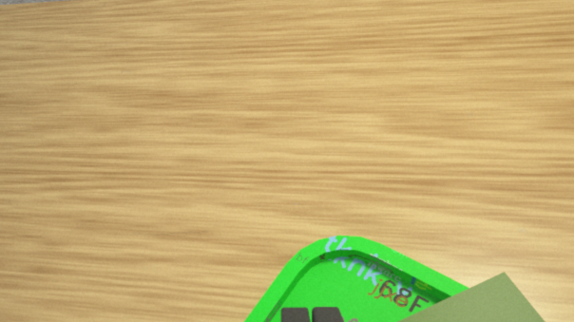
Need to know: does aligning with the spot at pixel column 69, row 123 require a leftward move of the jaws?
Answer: Yes.
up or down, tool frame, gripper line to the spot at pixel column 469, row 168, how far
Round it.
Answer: Up: 4 cm.
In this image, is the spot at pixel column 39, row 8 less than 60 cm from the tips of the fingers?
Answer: Yes.
